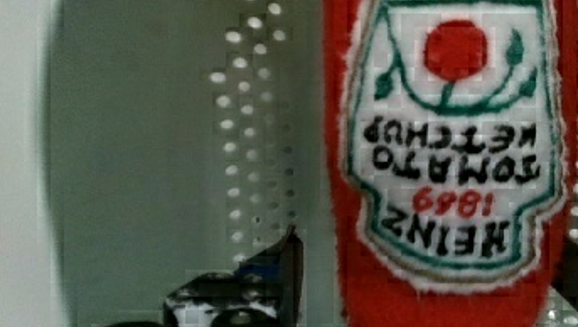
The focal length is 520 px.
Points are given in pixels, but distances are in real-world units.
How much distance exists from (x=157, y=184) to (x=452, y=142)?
0.12 meters

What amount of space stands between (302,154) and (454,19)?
87 millimetres

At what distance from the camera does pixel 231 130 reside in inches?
7.82

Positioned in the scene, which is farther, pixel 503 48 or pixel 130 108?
pixel 130 108

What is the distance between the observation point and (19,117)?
0.666ft

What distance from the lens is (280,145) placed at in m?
0.20

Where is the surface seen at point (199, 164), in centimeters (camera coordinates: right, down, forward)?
(-3.4, 0.0, 20.2)

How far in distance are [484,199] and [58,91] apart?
0.514ft

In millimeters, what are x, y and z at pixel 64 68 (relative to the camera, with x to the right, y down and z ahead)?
(-83, -35, 198)

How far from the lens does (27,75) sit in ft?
0.65

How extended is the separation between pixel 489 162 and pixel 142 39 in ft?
0.43

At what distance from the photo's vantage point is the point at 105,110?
0.20 m

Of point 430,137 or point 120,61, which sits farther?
point 120,61

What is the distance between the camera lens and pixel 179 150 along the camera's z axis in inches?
7.93

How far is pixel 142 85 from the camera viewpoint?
0.20 meters

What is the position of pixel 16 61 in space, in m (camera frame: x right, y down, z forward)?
(-0.100, -0.038, 0.198)

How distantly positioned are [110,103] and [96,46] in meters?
0.02

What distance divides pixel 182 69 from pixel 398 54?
3.71 inches

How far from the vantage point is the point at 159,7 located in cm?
19.0

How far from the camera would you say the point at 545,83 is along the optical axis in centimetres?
12.6

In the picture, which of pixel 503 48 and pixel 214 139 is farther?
pixel 214 139
